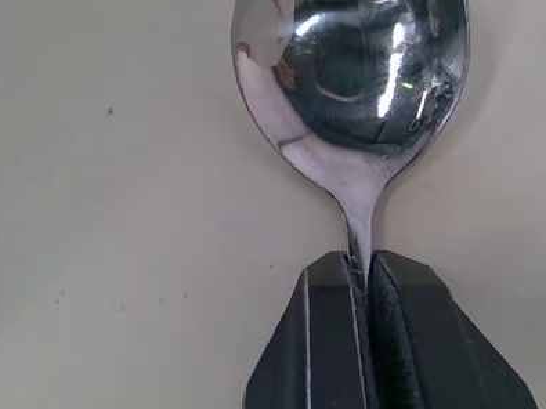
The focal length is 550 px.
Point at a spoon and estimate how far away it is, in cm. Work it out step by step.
Location: (350, 25)
Edges: (233, 27), (440, 130)
Size in pixels = √((440 − 233)² + (130 − 27)²) = 231 px
Actual size ≈ 4.3 cm
Distance from the camera = focal length × actual size ÷ size in pixels = 550 × 4.3 ÷ 231 = 10.2 cm
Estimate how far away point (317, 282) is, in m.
0.079
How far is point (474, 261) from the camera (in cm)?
10.0
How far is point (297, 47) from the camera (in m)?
0.099
